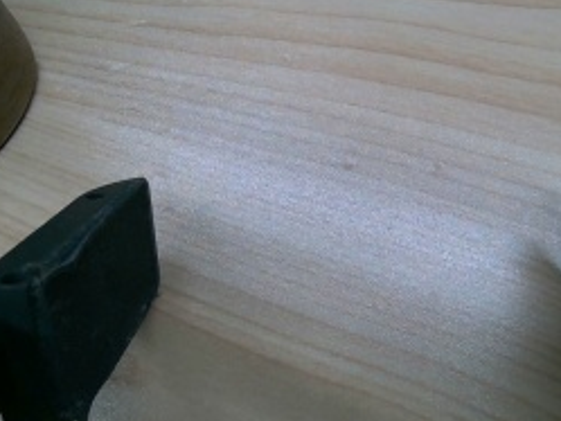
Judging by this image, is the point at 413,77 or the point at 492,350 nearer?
the point at 492,350

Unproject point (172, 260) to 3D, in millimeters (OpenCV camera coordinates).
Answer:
(-22, 10, 104)

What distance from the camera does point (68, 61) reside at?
0.129 metres

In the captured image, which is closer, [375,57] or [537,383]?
[537,383]

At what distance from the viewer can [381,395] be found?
0.090 meters

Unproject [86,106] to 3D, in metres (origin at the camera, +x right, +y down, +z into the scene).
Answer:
(-0.047, -0.025, 0.122)

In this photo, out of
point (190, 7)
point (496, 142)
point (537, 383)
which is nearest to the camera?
point (537, 383)

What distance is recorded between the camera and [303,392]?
9.2cm

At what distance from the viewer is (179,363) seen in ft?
0.314

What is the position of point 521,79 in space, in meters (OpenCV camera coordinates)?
(0.060, -0.033, 0.116)

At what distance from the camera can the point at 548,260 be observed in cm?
9.8

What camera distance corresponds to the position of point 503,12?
0.412 ft

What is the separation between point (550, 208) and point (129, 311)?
8.7 centimetres

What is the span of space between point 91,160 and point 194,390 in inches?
2.25

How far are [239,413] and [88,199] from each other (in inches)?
1.82

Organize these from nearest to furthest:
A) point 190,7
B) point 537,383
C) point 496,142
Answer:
point 537,383 < point 496,142 < point 190,7

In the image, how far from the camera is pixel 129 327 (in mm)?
81

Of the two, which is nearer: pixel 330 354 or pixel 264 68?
pixel 330 354

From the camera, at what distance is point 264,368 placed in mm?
94

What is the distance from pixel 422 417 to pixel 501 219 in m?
0.044

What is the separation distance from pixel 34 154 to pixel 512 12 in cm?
12.7

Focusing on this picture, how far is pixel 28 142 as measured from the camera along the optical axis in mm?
119

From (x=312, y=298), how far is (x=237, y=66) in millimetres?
62
